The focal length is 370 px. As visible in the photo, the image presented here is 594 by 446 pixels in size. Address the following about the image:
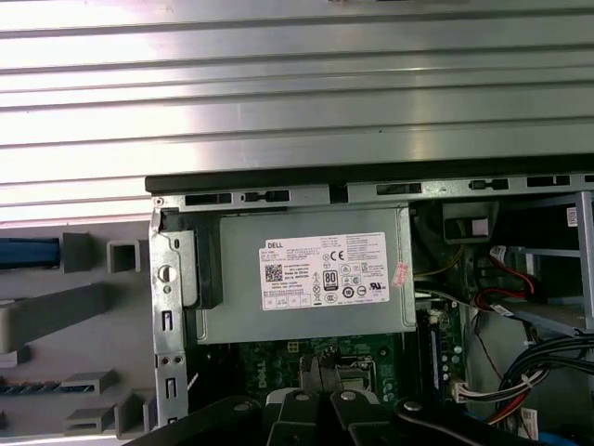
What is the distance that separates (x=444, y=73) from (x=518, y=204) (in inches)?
6.93

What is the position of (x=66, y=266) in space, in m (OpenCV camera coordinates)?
(-0.211, 0.035, 0.335)

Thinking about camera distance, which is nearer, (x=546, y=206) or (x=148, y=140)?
(x=546, y=206)

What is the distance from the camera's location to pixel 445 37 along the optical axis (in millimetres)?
390

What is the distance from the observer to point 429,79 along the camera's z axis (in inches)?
15.30

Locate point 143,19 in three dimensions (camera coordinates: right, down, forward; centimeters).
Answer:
(-16.0, -22.0, 38.3)

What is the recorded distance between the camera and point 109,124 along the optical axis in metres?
0.380

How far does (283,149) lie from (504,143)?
23.4 cm

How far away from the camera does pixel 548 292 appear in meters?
0.293

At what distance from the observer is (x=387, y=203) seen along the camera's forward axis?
0.224 metres

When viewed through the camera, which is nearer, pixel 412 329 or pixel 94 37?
pixel 412 329

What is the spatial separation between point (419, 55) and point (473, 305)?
263 millimetres

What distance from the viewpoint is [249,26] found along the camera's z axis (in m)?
0.385

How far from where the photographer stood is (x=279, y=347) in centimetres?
35.8

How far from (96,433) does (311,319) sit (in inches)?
10.60

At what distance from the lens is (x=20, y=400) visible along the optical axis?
0.361 meters

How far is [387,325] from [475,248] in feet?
0.631

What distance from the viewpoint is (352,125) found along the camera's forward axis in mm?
386

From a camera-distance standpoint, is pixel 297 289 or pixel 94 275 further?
pixel 94 275

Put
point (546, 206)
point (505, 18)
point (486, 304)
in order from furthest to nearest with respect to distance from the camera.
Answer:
point (505, 18) > point (486, 304) > point (546, 206)

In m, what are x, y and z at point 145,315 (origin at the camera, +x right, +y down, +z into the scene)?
(-0.152, 0.088, 0.370)

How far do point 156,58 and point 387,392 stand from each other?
0.414 m

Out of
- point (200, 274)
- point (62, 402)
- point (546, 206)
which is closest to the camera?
point (200, 274)
